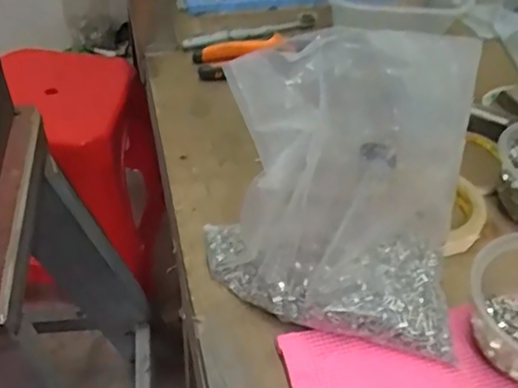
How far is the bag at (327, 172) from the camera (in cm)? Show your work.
Edge pixels: (342, 26), (342, 334)
Real size: about 21.9 cm
Size in pixels = 334 - 26 = 308 px
Focal length: about 590 px
Depth = focal length * real size / size in pixels = 590 * 21.9 / 308 = 42.0 cm
